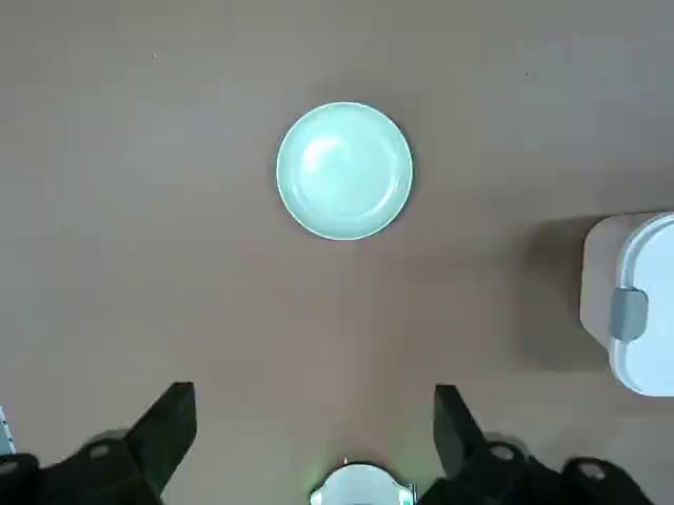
Prompt: Give a pixel on a plate, and its distance along the optical axis in millimeters.
Response: <344, 172>, 617 millimeters

Prompt: At which pixel can you see the box, and how far away, in millimeters?
Response: <632, 305>, 486 millimeters

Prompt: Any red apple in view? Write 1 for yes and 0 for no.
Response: 0

Prompt: Where along the depth axis is the spot at pixel <152, 270>, counting from the camera? Roughly is fine.
Response: 681 millimeters or so.

